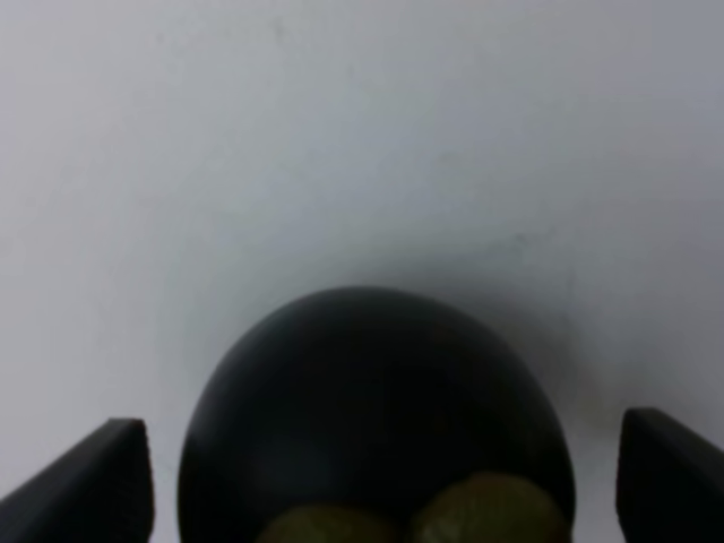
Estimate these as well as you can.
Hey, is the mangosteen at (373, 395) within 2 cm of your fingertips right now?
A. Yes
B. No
B
